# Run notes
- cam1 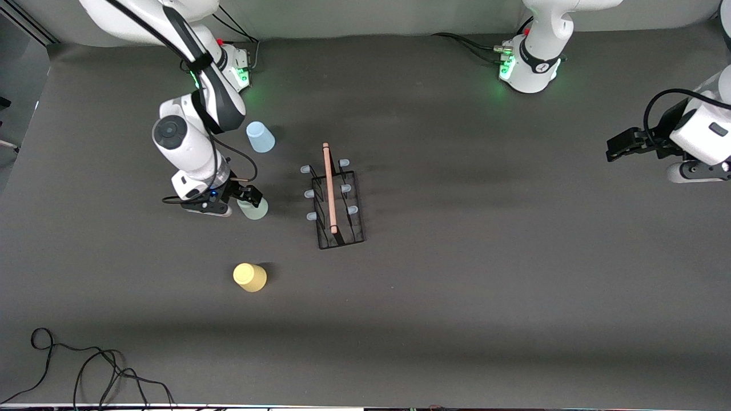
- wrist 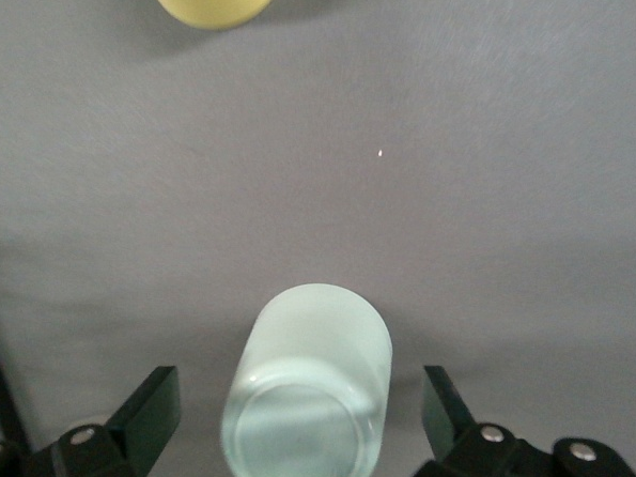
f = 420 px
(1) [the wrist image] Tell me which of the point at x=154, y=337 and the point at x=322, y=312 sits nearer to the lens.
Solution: the point at x=322, y=312
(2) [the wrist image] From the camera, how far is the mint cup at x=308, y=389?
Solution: 13.3 cm
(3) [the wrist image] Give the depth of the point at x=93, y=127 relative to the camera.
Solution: 22.3 cm
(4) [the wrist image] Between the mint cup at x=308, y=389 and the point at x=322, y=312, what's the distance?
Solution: 5.5 cm
